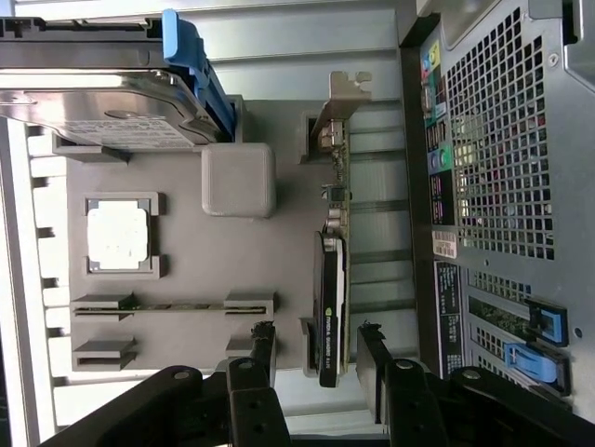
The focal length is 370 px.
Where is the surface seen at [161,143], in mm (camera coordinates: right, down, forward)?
(-90, -56, 242)

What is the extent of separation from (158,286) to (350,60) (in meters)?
0.230

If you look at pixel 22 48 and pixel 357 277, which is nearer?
pixel 22 48

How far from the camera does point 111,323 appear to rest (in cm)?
28.2

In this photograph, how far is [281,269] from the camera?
0.284 m

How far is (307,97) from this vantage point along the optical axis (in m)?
0.286

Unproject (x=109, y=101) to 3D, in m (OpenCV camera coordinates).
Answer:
(-0.079, -0.053, 0.153)

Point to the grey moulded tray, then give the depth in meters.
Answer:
[186,271], 0.283 meters

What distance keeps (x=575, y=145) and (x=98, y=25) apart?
0.180 meters

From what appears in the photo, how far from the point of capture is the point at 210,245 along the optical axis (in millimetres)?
283

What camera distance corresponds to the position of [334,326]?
0.212 meters

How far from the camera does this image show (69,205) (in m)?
0.280

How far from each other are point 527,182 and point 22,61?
21.1cm

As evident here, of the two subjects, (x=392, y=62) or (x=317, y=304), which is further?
(x=392, y=62)

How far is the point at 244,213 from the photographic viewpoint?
0.145 meters

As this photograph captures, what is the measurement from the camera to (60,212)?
0.288 meters

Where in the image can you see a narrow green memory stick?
[177, 304]

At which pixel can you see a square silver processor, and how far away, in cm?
(118, 235), 26.6 cm

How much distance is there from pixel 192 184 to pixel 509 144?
0.692 feet

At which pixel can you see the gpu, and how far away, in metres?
(333, 280), 0.209 metres

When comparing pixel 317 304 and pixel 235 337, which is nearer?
pixel 317 304

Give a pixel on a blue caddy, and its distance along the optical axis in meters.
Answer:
(186, 47), 0.128 meters

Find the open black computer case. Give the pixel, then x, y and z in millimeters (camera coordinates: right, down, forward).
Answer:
(502, 187), at (104, -20, 183)
